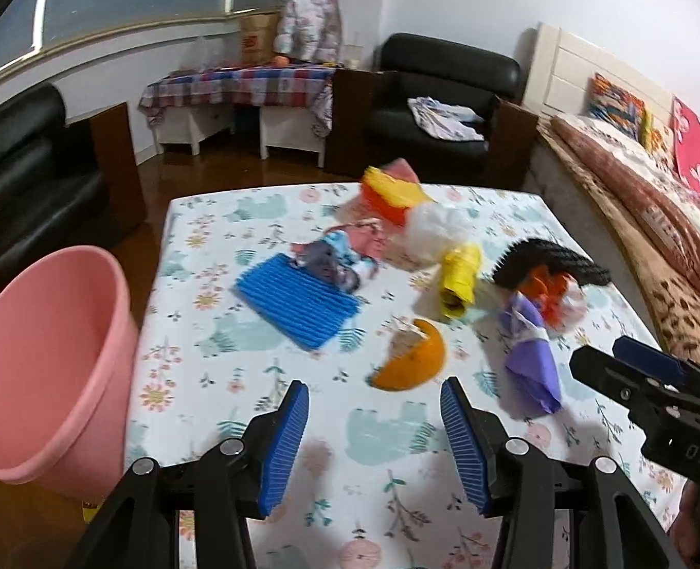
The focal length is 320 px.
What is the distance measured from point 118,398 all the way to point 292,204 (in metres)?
0.262

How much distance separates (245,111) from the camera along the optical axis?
1.924m

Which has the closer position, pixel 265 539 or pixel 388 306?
pixel 265 539

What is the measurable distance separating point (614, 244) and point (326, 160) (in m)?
1.316

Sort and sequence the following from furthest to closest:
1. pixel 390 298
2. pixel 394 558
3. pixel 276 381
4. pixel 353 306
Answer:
pixel 390 298 → pixel 353 306 → pixel 276 381 → pixel 394 558

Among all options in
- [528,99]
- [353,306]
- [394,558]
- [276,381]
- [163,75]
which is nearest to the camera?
[394,558]

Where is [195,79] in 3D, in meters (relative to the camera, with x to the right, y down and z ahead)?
(-0.896, -1.168, 1.363)

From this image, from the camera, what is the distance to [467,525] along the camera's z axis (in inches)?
5.12

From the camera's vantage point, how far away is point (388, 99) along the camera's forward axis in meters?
1.408

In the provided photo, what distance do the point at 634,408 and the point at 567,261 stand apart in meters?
0.153

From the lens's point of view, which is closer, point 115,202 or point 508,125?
point 115,202

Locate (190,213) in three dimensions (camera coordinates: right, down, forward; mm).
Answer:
(-178, -80, 316)

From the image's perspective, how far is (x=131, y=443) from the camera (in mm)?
141

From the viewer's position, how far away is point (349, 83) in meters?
1.195

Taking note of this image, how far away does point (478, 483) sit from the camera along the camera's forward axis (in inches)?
2.59

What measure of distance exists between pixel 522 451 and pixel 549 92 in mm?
2021

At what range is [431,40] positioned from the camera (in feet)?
4.585

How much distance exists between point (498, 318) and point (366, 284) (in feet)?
0.389

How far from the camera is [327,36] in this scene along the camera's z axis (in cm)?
147.5

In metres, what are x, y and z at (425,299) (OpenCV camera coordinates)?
(0.064, 0.012, 0.263)

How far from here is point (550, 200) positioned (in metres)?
0.888

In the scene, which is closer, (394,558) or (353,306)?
(394,558)

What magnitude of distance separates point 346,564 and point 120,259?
4.180 feet
